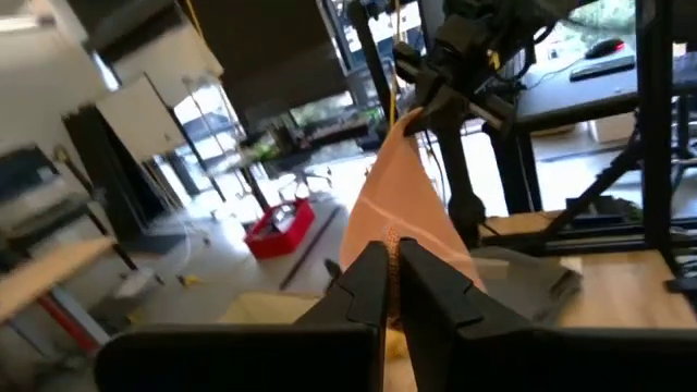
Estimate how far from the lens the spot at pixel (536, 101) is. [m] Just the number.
1.06
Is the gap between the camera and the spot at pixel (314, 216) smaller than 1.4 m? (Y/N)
N
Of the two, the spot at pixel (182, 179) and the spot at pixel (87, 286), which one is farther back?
spot at pixel (182, 179)
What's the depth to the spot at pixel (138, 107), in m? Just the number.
3.80
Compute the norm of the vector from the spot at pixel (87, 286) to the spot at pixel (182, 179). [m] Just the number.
1.79
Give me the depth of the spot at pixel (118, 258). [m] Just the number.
3.48
